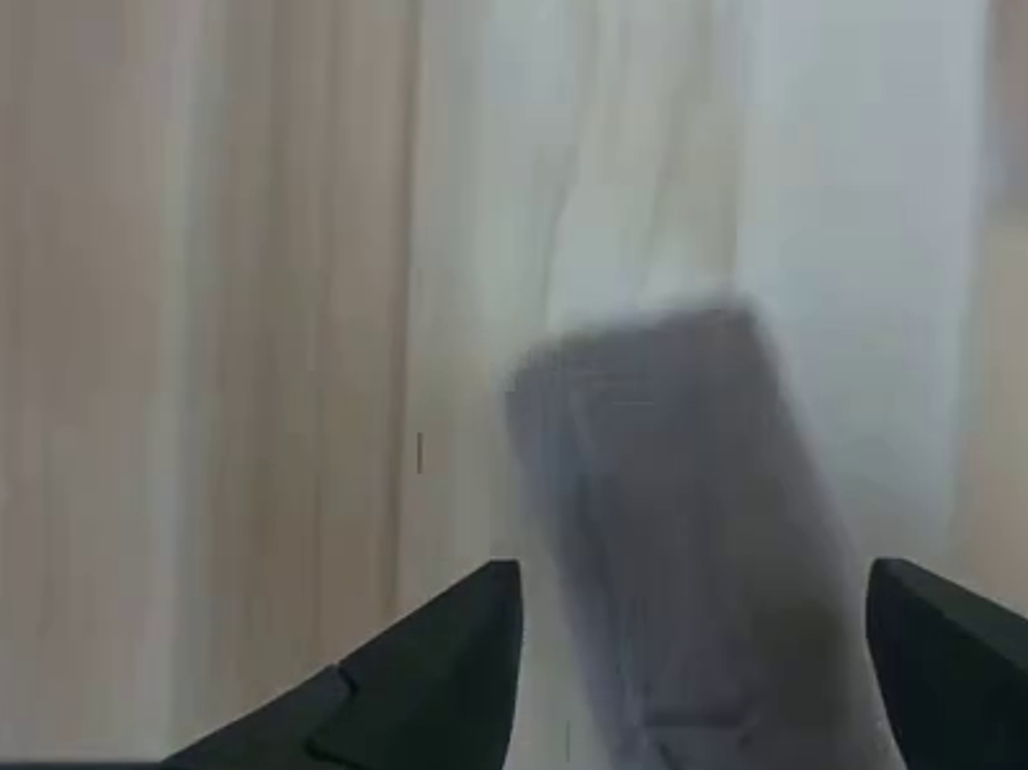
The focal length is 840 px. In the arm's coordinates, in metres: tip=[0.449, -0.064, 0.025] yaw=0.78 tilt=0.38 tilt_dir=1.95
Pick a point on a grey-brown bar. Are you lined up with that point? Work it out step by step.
Grey-brown bar: pixel (653, 469)
Where the gripper would land: (656, 564)
Error right in the picture ≈ 0.000 m
Error up in the picture ≈ 0.016 m
Picture right, in the arm's axes = (cos(yaw), sin(yaw)) = (cos(0.78), sin(0.78)) = (0.711, 0.703)
Picture up, in the arm's axes = (-sin(yaw), cos(yaw)) = (-0.703, 0.711)
Move = error right · picture right + error up · picture up = 0.000 · (0.711, 0.703) + 0.016 · (-0.703, 0.711) = (-0.011, 0.011) m
Goal = tip + move = (0.449, -0.064) + (-0.011, 0.011) = (0.438, -0.053) m
Length of the move = √((-0.011)² + 0.011²) = 0.016 m
Lined up (within 0.02 m)? 0.016 < 0.02, so yes
